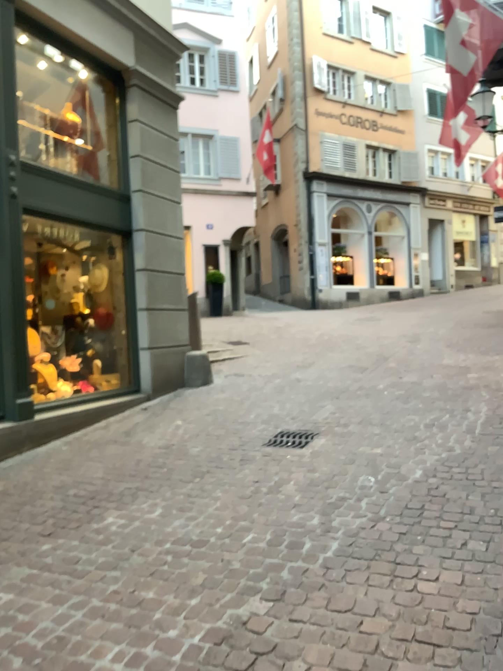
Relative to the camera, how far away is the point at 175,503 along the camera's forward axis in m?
3.49

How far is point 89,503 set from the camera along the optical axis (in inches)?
142

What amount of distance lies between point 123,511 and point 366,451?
1807 millimetres

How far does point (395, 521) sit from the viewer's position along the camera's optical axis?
296 centimetres

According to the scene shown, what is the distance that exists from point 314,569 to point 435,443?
1997 millimetres

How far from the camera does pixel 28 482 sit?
4.09 m

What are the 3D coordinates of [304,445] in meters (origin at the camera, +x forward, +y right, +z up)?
(4.45, 0.42, -0.92)

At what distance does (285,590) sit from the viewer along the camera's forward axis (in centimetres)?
238

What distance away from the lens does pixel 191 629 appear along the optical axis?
7.15ft

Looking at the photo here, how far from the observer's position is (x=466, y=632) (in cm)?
201

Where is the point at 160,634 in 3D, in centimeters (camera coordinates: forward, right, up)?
(217, -35, -118)

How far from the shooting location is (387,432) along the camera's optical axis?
15.0 ft

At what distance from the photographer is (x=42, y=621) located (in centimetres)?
233

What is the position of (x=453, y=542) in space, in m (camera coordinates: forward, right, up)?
(2.66, 0.96, -1.01)

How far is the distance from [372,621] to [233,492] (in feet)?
5.20
